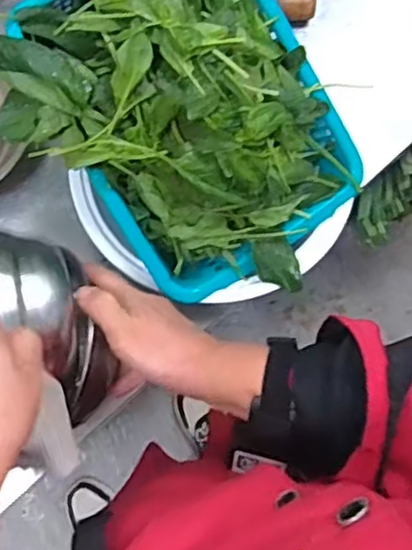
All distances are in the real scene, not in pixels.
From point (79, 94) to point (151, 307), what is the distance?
0.174 m

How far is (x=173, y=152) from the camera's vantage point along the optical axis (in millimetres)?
508

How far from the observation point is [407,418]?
1.372ft

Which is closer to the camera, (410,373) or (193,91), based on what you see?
(410,373)

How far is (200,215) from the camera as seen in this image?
54.0cm

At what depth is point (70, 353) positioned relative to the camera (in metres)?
0.496

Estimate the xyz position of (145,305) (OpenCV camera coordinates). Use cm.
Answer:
(-4.8, 2.1, 50.3)

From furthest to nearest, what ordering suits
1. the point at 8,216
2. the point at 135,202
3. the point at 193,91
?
the point at 8,216 → the point at 135,202 → the point at 193,91

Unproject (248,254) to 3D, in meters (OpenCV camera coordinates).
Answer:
(0.036, -0.020, 0.565)

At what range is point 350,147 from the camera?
1.905 feet

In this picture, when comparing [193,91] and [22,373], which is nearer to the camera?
[22,373]

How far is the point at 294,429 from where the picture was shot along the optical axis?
44.1 centimetres

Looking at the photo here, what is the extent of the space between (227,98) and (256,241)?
13.9 centimetres

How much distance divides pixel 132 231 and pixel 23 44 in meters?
0.177

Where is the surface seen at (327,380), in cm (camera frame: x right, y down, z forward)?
(7.6, 6.4, 43.6)

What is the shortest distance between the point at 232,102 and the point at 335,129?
13.1 cm

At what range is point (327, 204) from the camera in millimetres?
586

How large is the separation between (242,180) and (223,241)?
0.208 feet

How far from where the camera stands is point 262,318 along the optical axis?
5.006ft

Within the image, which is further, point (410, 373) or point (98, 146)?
point (98, 146)

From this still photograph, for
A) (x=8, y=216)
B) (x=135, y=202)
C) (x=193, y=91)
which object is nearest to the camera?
(x=193, y=91)

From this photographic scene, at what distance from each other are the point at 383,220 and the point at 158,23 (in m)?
0.600

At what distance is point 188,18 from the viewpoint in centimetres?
47.0
